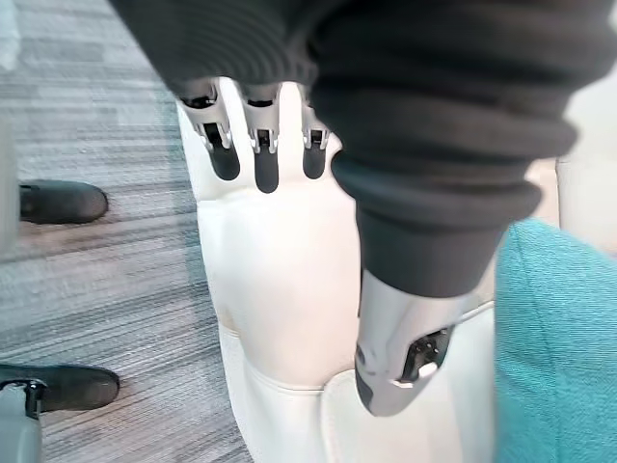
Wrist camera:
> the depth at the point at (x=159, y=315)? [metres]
Estimated at 0.545 m.
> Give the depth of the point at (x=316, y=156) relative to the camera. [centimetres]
It's about 16.4 cm away.
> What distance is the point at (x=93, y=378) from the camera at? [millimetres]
It's roughly 478 mm from the lens.
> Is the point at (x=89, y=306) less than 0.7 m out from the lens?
yes
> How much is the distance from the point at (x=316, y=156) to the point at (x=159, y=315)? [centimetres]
Close to 51.6 cm.
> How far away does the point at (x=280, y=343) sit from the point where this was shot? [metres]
Around 0.296 m.
